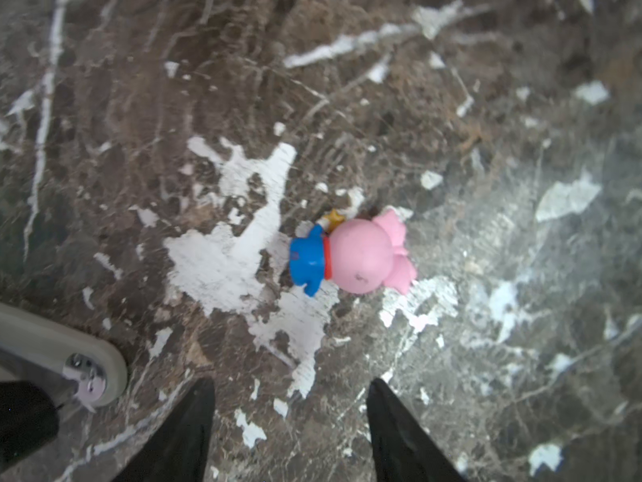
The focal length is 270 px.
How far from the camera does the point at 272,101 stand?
125 mm

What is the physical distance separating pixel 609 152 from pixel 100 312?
0.254 meters

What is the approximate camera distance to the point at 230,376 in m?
0.144

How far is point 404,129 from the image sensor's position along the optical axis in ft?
0.407

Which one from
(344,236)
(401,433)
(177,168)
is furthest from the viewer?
(177,168)

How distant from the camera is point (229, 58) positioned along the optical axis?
0.405ft

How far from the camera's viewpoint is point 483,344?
13.4cm

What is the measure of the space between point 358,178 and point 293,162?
31mm

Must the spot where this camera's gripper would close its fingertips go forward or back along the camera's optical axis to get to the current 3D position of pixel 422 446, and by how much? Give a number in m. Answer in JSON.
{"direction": "back", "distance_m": 0.026}

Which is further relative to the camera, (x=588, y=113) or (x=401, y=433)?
(x=588, y=113)

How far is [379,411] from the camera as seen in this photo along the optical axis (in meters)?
0.089

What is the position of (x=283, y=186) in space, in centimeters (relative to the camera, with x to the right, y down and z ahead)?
(-1.9, -2.5, 13.0)

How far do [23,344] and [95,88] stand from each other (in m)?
0.141

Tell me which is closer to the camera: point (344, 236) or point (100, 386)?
point (344, 236)

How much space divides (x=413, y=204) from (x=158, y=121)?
13.1 centimetres

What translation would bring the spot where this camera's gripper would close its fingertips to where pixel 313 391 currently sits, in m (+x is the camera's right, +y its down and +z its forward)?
(0.007, 0.024, 0.047)

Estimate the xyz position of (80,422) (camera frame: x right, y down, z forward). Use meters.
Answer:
(-0.153, 0.108, 0.154)

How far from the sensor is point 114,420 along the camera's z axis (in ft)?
0.500

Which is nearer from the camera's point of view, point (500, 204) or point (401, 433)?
point (401, 433)

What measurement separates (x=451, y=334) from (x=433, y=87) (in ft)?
0.340

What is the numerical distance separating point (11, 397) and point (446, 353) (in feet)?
0.646

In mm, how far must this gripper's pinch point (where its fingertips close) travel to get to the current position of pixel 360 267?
50

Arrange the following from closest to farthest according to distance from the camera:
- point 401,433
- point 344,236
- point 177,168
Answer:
point 401,433 < point 344,236 < point 177,168

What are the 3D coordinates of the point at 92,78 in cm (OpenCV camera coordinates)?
(-12.0, -8.0, 12.7)

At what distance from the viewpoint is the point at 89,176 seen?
0.440 feet

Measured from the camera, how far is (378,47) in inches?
4.73

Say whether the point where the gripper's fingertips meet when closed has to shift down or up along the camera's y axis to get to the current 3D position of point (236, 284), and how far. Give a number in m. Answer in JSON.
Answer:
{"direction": "up", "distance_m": 0.029}
